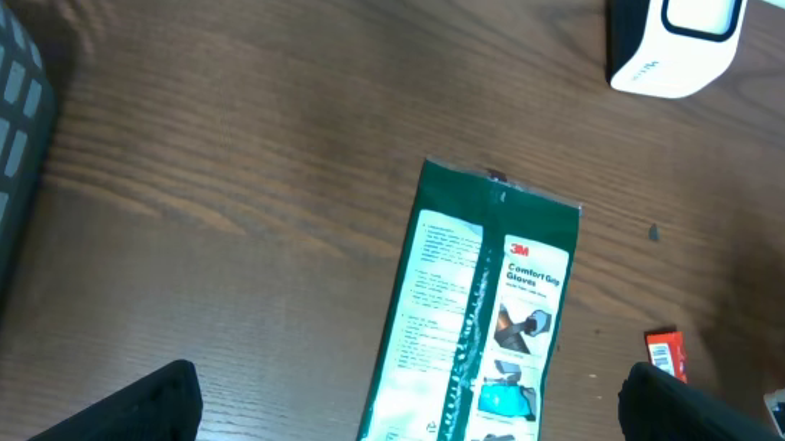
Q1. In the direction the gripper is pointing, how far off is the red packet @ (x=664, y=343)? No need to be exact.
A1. 24 centimetres.

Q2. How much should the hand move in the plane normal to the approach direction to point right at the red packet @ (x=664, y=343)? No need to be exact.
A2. Right by 22 centimetres, down by 20 centimetres.

